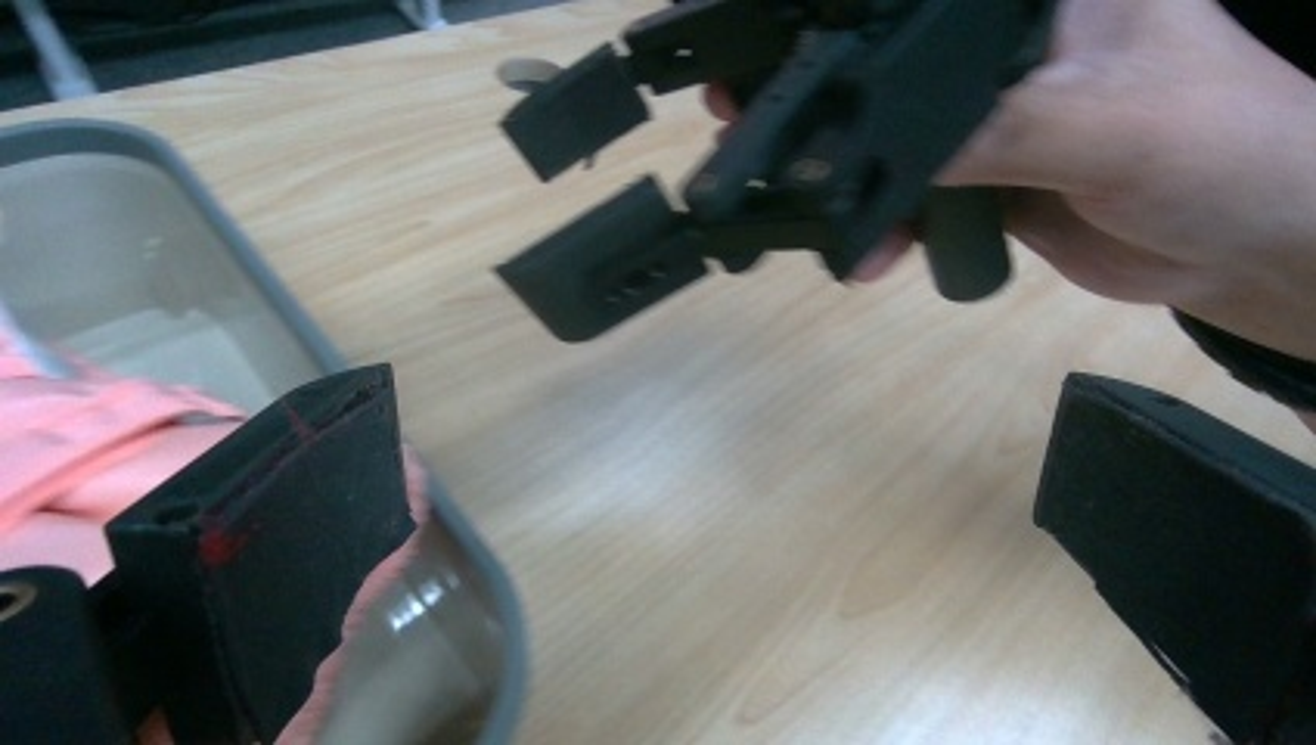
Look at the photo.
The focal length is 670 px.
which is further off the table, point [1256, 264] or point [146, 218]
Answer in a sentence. It's point [1256, 264].
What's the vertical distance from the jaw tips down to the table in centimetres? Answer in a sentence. The tips are 15.8cm up.
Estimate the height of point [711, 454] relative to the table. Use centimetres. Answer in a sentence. It's 0.0cm up.
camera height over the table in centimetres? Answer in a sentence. The camera is at 24.7cm.
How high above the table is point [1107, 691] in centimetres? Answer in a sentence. Its height is 0.0cm.
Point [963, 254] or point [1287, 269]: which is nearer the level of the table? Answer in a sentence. It's point [963, 254].
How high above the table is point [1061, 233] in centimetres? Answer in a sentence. Its height is 14.7cm.
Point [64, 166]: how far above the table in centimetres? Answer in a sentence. It's 7.6cm up.
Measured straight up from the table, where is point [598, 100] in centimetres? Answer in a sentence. It's 14.4cm up.
